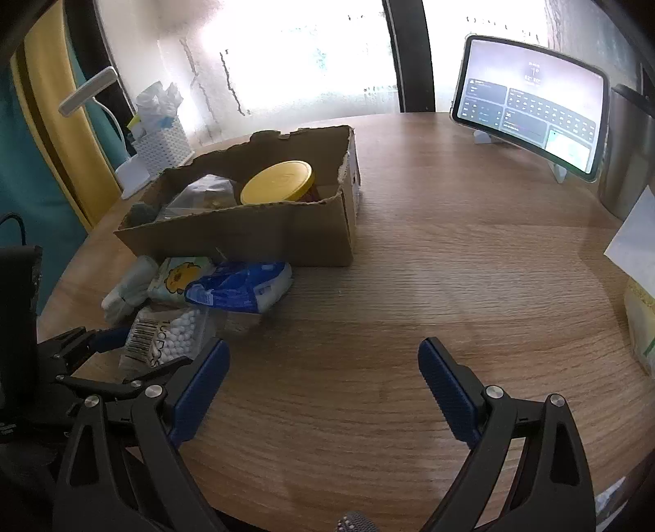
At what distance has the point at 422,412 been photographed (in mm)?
118

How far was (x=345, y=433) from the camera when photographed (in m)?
0.121

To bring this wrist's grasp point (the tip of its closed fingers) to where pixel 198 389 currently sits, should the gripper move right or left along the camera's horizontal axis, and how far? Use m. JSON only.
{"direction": "left", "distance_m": 0.047}

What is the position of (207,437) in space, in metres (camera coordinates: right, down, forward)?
(-0.078, 0.115, 0.130)

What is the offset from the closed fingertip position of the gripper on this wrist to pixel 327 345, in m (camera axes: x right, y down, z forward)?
(0.002, 0.014, 0.030)

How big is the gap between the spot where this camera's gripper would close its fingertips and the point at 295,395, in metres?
0.048

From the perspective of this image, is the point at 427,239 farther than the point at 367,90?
No

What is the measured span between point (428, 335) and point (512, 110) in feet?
1.130

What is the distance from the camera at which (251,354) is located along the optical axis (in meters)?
0.166

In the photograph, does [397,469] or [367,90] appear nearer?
[397,469]

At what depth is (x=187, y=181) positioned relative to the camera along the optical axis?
0.948 feet

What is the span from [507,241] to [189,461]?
11.85 inches

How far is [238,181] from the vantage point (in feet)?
0.921

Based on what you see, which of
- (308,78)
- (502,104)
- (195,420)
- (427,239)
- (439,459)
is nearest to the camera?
(195,420)

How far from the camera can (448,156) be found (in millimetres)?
277

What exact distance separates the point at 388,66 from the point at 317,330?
0.548 metres

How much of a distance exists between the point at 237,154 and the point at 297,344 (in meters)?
0.217

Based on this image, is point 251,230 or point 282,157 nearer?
point 251,230

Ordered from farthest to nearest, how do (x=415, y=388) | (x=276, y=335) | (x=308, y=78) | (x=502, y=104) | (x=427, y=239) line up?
1. (x=308, y=78)
2. (x=502, y=104)
3. (x=427, y=239)
4. (x=276, y=335)
5. (x=415, y=388)

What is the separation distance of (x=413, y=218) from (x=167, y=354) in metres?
0.229

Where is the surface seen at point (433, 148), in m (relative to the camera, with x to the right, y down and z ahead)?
(0.151, -0.165, 0.297)

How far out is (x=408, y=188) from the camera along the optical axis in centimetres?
24.7

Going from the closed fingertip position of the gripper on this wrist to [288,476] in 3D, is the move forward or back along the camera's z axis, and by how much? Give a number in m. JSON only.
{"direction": "back", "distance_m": 0.021}

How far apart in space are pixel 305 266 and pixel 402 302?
3.24 inches

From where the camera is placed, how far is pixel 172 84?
0.385 metres

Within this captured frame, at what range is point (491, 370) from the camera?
0.120 m

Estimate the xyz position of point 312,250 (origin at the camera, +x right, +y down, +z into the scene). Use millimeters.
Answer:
(-8, -13, 184)
